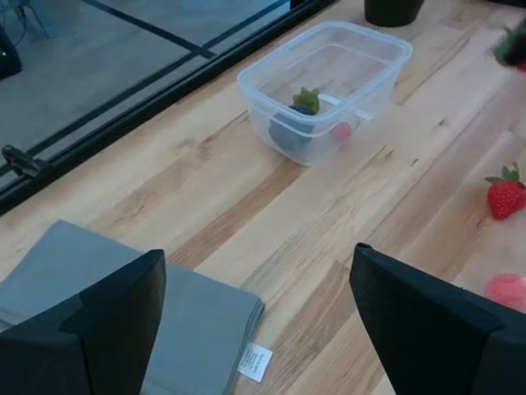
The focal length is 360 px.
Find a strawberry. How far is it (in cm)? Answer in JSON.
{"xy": [510, 195], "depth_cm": 31.9}
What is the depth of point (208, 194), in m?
0.40
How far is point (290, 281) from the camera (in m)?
0.32
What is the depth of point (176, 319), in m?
0.30
